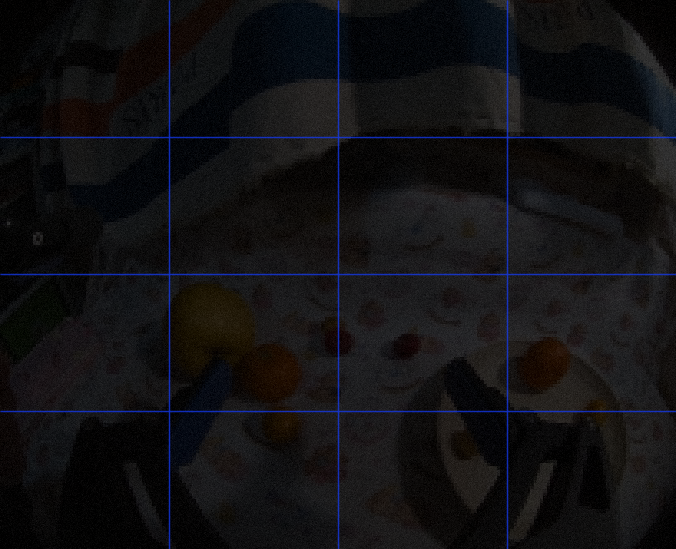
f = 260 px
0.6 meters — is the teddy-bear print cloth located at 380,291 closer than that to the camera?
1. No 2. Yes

2

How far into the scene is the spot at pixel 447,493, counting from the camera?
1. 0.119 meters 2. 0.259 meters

1

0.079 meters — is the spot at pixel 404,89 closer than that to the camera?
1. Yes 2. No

2

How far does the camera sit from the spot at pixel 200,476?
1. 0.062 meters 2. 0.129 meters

2

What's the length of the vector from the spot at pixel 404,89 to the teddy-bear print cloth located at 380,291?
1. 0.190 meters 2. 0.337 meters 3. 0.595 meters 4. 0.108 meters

1

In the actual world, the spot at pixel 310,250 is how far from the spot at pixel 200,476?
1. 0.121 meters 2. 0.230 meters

2

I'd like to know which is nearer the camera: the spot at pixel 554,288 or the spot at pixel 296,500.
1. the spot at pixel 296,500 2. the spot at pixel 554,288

1

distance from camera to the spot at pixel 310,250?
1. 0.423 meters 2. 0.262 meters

2

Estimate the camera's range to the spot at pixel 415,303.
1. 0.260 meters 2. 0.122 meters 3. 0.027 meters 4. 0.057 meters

1

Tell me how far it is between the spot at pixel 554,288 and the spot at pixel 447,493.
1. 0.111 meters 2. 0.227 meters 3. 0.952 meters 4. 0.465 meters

2

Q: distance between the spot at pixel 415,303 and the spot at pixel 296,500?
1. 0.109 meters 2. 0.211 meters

2

